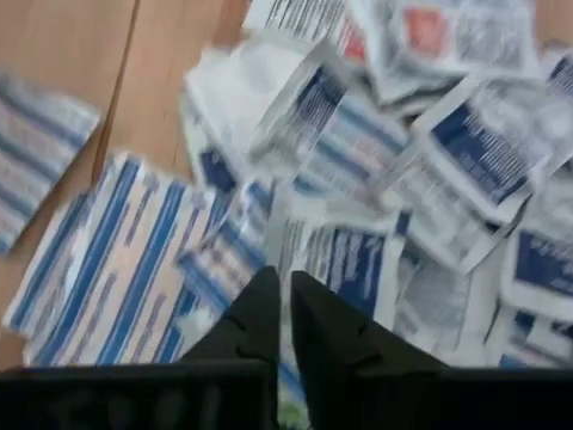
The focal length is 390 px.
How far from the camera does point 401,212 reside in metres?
0.147

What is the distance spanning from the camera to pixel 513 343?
0.143 m

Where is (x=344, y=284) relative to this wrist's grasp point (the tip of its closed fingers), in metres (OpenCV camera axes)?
(0.020, 0.005, 0.029)

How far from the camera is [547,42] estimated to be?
0.172 metres

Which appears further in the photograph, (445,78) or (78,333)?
(445,78)

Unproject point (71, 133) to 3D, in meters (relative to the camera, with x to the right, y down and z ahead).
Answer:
(-0.082, -0.031, 0.141)

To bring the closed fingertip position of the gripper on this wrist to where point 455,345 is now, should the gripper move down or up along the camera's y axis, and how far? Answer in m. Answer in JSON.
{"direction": "down", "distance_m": 0.026}

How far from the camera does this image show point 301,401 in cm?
13.3

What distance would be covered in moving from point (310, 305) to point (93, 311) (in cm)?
8.8

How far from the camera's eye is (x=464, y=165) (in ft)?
0.494

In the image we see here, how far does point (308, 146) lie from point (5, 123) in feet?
0.383

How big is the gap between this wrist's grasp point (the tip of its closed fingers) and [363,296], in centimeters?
4.0

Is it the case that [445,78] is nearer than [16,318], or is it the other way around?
[16,318]

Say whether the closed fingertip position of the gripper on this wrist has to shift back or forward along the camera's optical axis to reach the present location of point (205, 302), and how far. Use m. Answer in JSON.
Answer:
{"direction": "forward", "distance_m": 0.025}

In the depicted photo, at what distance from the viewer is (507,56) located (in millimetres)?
161

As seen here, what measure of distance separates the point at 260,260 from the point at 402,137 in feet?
0.235

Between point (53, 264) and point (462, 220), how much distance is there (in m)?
0.149

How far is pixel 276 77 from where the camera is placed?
0.151m

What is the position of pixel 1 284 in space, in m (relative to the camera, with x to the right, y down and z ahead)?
(-0.105, 0.026, 0.133)

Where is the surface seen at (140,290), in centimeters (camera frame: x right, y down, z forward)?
(-5.3, 2.7, 13.4)

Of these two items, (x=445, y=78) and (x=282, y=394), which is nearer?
(x=282, y=394)

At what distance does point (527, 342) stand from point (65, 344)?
163 mm

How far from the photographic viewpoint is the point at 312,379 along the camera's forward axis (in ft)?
0.281

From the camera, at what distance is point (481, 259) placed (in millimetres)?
145

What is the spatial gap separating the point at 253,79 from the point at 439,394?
13.2 cm
